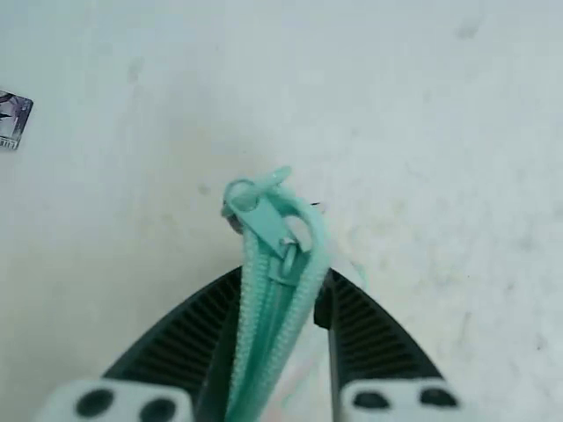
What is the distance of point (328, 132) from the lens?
12.58 inches

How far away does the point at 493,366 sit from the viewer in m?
0.274

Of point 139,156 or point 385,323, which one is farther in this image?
point 139,156

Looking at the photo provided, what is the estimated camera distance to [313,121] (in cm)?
32.3

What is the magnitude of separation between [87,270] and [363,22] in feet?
1.033

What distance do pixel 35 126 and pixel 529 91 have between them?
42.8 centimetres

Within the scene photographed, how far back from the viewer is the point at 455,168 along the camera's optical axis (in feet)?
0.973

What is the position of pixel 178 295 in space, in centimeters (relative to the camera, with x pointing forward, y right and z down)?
(32.6, -9.2, 6.9)

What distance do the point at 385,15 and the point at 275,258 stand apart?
10.54 inches

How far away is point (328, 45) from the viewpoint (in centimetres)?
32.9

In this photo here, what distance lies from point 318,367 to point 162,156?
0.217 metres

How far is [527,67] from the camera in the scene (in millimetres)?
296

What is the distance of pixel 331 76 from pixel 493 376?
254 millimetres

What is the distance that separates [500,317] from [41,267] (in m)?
0.379

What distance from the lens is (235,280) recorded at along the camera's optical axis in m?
0.130

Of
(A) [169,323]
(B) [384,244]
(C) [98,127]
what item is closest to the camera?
(A) [169,323]

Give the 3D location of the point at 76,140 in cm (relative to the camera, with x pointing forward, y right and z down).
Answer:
(36.8, -19.7, -6.6)

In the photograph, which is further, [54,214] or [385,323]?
[54,214]

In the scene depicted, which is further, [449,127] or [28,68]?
[28,68]

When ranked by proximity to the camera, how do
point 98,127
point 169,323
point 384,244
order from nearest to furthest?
point 169,323 → point 384,244 → point 98,127

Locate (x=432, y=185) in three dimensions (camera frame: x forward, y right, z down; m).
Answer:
(0.298, 0.107, -0.020)

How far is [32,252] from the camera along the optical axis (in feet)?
1.189

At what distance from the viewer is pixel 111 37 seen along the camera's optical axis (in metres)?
0.375
